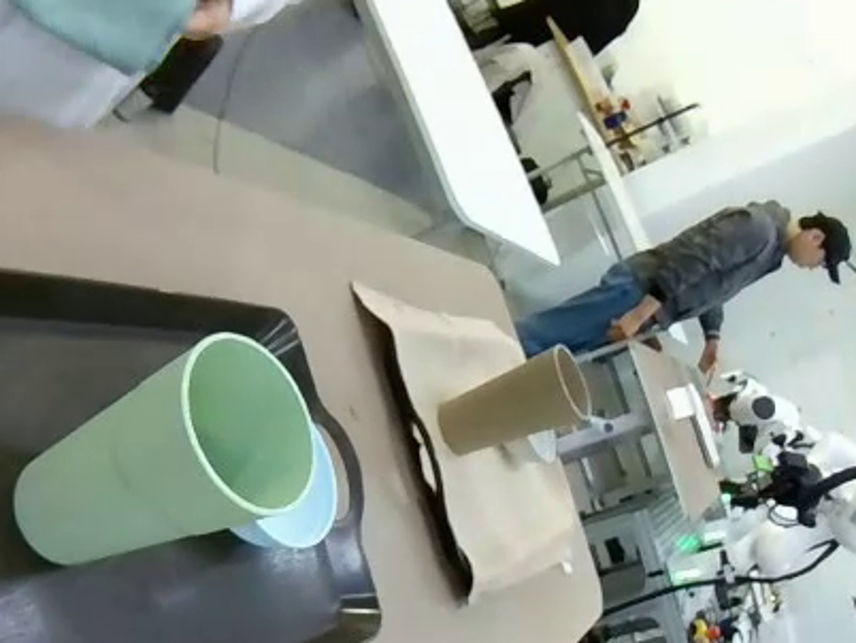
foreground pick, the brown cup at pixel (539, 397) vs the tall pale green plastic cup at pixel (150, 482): tall pale green plastic cup
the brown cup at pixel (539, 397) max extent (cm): 17.5
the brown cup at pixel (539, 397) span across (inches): 2.7
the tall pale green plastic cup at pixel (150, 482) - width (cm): 7.1
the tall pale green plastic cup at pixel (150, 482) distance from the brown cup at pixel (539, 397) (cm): 55.0
